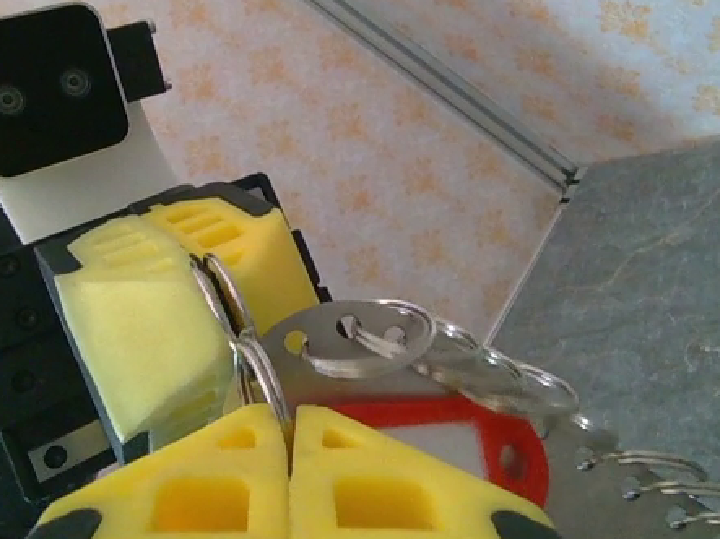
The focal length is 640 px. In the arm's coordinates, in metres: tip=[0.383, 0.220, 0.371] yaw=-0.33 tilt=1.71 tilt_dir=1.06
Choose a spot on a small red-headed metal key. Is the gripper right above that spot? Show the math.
Small red-headed metal key: pixel (452, 440)
Where the gripper would land: below the image
Error right in the image: about 0.007 m
Error up in the image: about 0.016 m
Image right, in the arm's axes = (cos(yaw), sin(yaw)) = (cos(-0.33), sin(-0.33)) = (0.946, -0.324)
Image up, in the arm's axes = (-sin(yaw), cos(yaw)) = (0.324, 0.946)
Move = error right * image right + error up * image up = 0.007 * (0.946, -0.324) + 0.016 * (0.324, 0.946) = (0.012, 0.013) m
New position = tip + move = (0.383, 0.220) + (0.012, 0.013) = (0.395, 0.233) m
Length of the move = sqrt(0.012^2 + 0.013^2) = 0.018 m
Lined up (within 0.02 m)? 0.018 < 0.02, so yes
